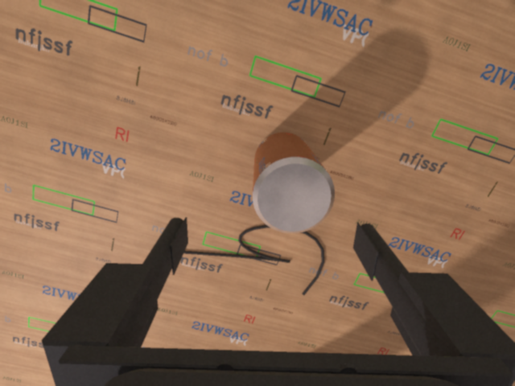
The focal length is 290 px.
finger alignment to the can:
1.7 centimetres right; 1.0 centimetres up
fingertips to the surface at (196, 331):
10.1 centimetres left; 26.8 centimetres down; 18.0 centimetres forward
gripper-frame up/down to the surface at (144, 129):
3.3 centimetres up
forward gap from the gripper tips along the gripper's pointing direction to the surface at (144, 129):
18.0 centimetres
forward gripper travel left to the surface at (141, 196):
18.0 centimetres
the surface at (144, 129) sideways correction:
13.8 centimetres left
